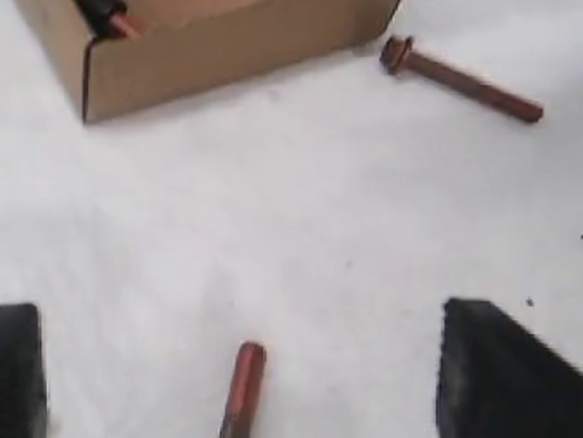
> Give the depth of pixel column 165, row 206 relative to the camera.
Around 32.0 cm.
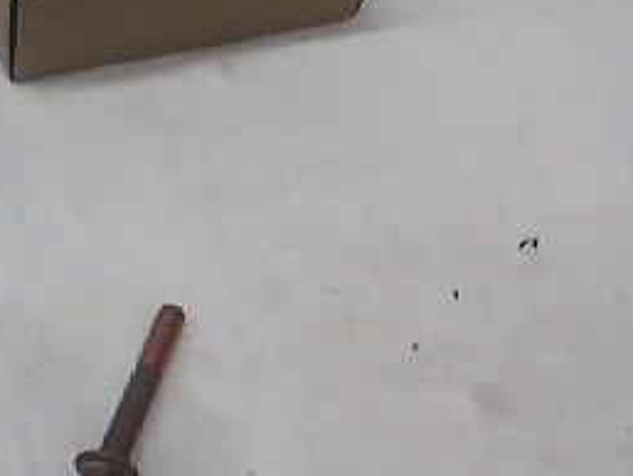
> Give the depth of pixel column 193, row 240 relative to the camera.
Around 45.6 cm.
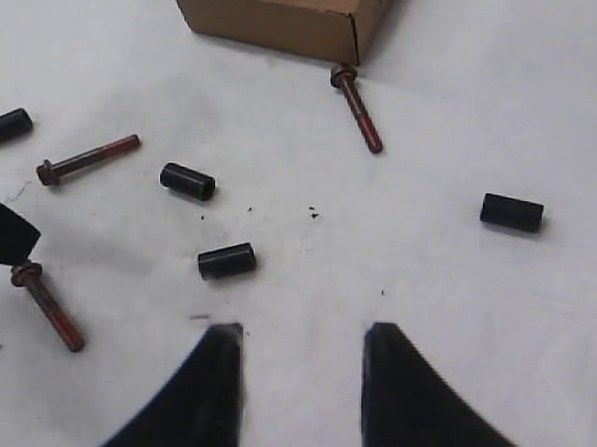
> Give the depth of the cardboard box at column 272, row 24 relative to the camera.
Around 46.3 cm.
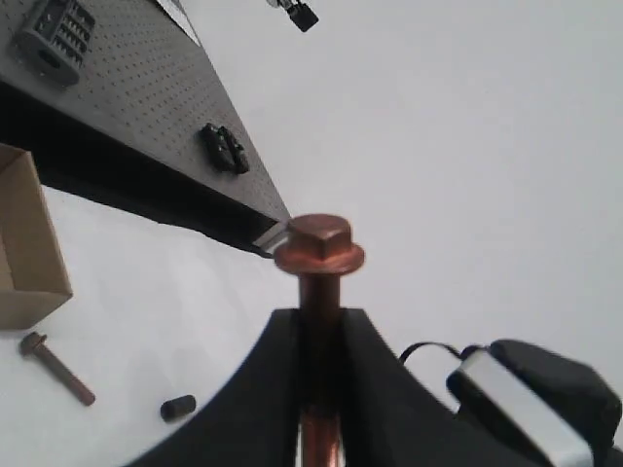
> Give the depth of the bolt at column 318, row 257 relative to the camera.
Around 9.9 cm.
